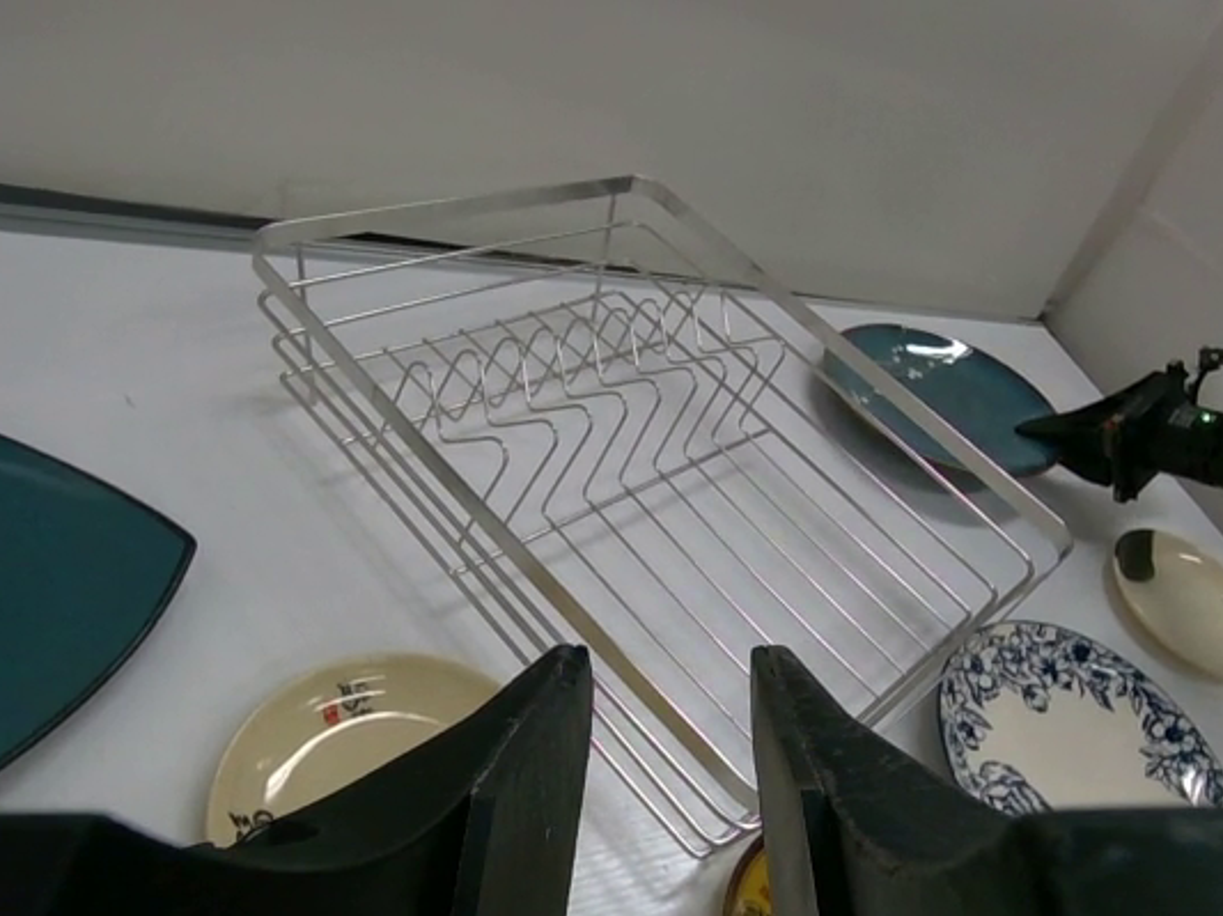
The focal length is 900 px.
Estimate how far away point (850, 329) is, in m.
0.796
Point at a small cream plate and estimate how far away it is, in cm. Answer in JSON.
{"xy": [361, 710], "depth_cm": 42.7}
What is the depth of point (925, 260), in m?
0.904
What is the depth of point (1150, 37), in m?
0.791
